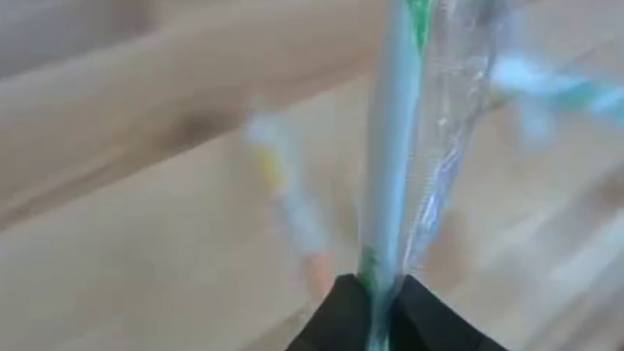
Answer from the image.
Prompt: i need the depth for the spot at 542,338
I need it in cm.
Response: 32.5 cm

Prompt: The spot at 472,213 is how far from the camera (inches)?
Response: 10.8 in

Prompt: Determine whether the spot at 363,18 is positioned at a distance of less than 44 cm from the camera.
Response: yes

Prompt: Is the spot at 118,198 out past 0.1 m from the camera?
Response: yes

